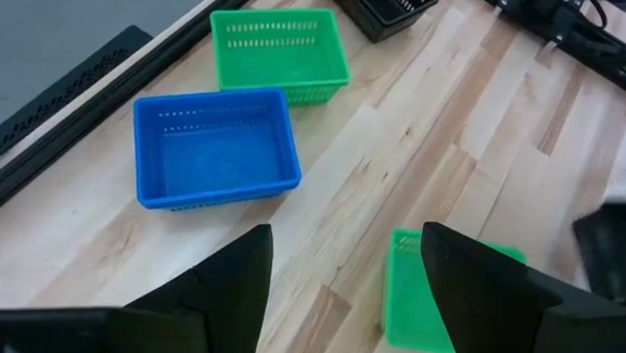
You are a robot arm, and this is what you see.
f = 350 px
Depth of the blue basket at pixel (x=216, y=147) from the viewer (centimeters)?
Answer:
42 centimeters
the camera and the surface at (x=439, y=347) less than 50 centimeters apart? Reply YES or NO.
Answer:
YES
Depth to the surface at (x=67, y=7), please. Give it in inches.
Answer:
60 inches
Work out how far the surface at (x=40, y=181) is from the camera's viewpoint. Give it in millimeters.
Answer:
381 millimeters
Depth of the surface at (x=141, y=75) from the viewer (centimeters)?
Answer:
43 centimeters
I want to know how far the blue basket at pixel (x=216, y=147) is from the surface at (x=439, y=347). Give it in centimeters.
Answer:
34 centimeters
